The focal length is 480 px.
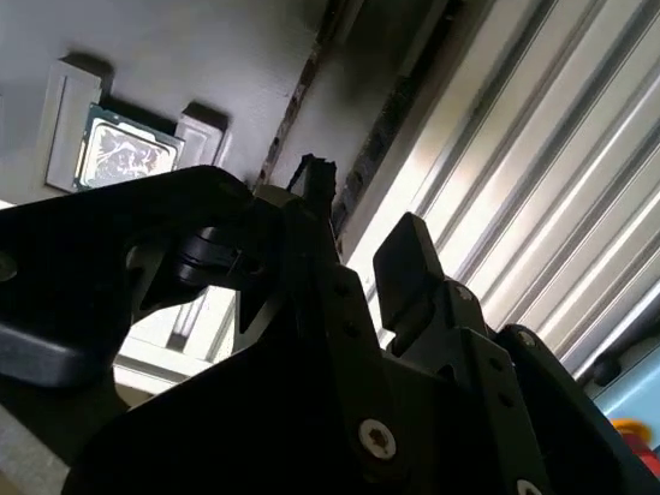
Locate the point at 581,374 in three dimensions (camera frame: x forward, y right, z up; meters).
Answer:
(0.277, 0.148, -0.075)

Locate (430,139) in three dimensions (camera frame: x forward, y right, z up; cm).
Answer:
(20.7, 4.4, 4.7)

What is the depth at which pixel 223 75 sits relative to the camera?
18.5 cm

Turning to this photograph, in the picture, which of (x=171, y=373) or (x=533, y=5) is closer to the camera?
(x=533, y=5)

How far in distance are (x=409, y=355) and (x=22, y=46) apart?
18.1 cm

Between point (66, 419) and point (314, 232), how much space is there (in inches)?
2.43

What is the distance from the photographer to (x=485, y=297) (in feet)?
0.818

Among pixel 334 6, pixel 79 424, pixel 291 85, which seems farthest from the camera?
pixel 291 85

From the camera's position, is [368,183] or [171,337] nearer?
[368,183]

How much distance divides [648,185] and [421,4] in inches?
5.51

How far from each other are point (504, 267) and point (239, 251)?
0.175 m

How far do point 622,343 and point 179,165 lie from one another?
0.254m

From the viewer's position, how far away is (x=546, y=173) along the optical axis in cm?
21.5

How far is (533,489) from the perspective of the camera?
0.066 meters

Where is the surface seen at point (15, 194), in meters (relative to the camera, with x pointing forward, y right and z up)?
(0.207, -0.136, 0.023)

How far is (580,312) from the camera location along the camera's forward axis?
256mm

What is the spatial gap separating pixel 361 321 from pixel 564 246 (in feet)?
0.619

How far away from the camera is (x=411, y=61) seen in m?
0.165

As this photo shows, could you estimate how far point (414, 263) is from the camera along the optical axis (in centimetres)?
12.8

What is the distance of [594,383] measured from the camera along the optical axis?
270 millimetres

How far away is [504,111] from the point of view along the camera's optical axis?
0.201 m

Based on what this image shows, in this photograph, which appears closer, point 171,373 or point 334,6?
point 334,6

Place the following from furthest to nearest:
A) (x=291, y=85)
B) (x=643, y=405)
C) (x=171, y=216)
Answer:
1. (x=643, y=405)
2. (x=291, y=85)
3. (x=171, y=216)
